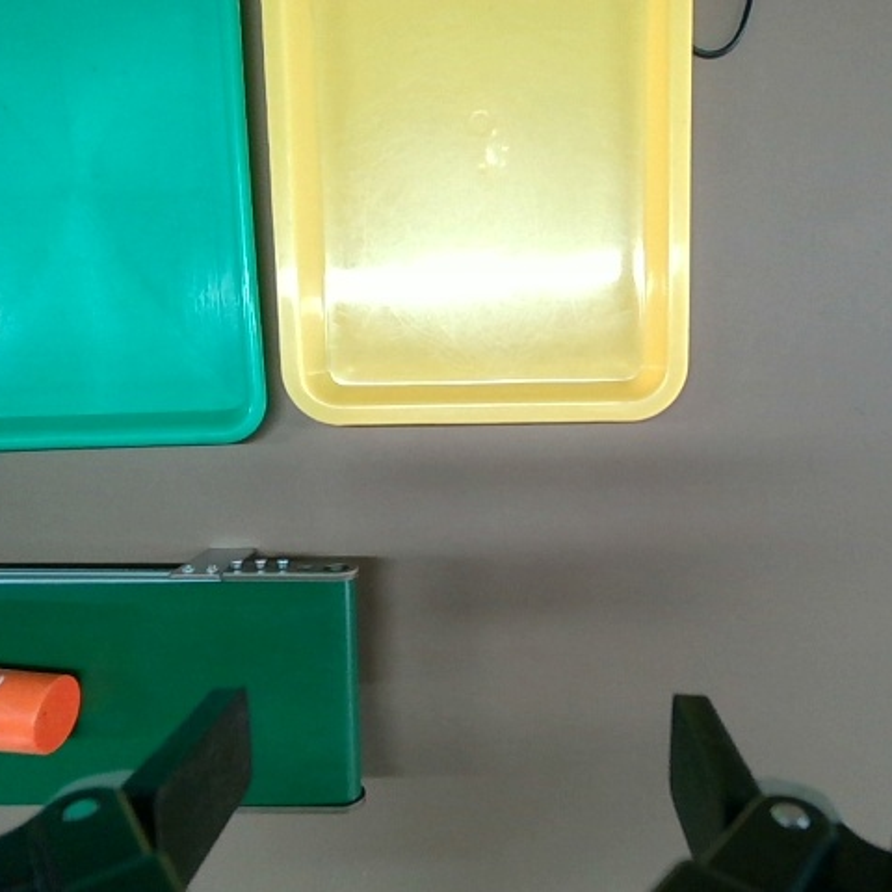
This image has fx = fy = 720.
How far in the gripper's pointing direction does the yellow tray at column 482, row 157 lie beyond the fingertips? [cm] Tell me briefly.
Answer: 33.7 centimetres in the pointing direction.
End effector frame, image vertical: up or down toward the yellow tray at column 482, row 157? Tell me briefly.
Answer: Shift up, then it points at the yellow tray at column 482, row 157.
